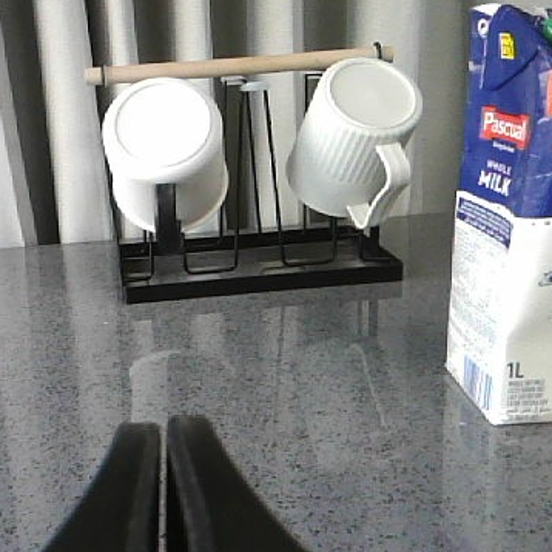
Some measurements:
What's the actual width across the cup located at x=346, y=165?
roughly 8.1 centimetres
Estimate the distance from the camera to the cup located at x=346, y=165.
roughly 54.7 centimetres
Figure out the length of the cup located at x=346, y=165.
roughly 11.6 centimetres
